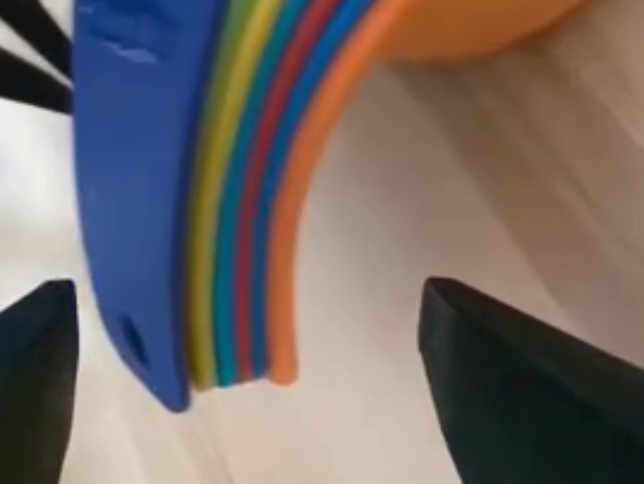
distance from camera to point (180, 87) (cm)?
10.0
Identify whichever of point (221, 46) and point (460, 15) lies farther from the camera.
point (460, 15)
distance camera point (183, 180)
(in cm)
10.5
What distance separates point (39, 25) from the camera (cm)?
20.0
Point (635, 454) is how far from the camera (cm)?
7.1
